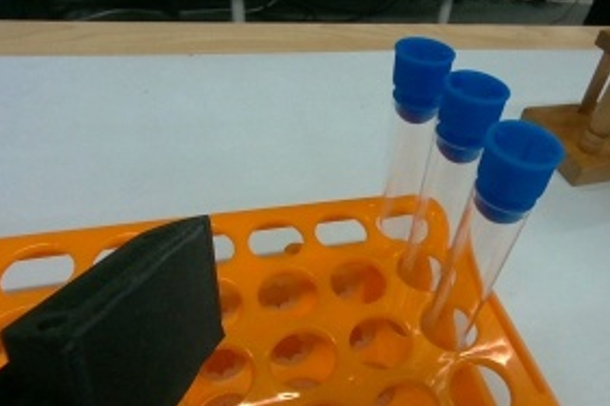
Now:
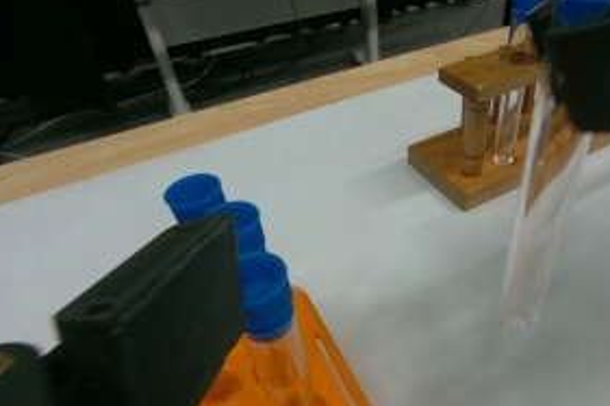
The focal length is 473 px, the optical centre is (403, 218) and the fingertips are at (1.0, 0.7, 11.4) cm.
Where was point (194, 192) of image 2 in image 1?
[429, 51]
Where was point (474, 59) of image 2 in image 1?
out of view
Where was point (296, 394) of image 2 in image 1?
[448, 302]
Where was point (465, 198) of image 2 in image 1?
[579, 173]
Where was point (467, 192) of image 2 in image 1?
[583, 167]
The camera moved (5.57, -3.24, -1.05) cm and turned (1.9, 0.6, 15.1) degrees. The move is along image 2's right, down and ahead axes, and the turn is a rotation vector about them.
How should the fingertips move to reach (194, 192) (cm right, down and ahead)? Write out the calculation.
Same point in image 1: (429, 51)
Lens distortion: small
Without the rotation = (429, 51) rotated by (-1.9, -0.6, -15.1) degrees = (382, 68)
Shift in x = 382 - 194 = 188 px
Pixels from centre = 382 - 403 = -21 px
Depth = (focal length * move right - pixels from centre * move ahead) / shift = (473 * 5.57 - (-21) * (-1.05)) / 188 = (2634.61 - 22.05) / 188 = 2612.56 / 188 = 13.9 cm
Right of the camera = (x - centre x) * depth / focal length = (194 - 403) * 13.9 / 473 = -6.1 cm
Down from the camera = (y - centre y) * depth / focal length = (192 - 218) * 13.9 / 473 = -0.8 cm
From the fingertips = (right, down, depth) - fingertips = (-6.1, -0.8, 13.9) - (1.0, 0.7, 11.4) = (-7.1, -1.5, 2.5) cm
Is that point where the fingertips would close? no
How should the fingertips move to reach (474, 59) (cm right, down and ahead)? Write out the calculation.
Same point in image 1: out of view, so can't triangulate
Depth ~ 27.9 cm
Right of the camera = (x - centre x) * depth / focal length = (474 - 403) * 27.9 / 473 = 4.2 cm
Down from the camera = (y - centre y) * depth / focal length = (59 - 218) * 27.9 / 473 = -9.4 cm
From the fingertips = (right, down, depth) - fingertips = (4.2, -9.4, 27.9) - (1.0, 0.7, 11.4) = (3.2, -10.1, 16.5) cm
Is that point where the fingertips would close? no
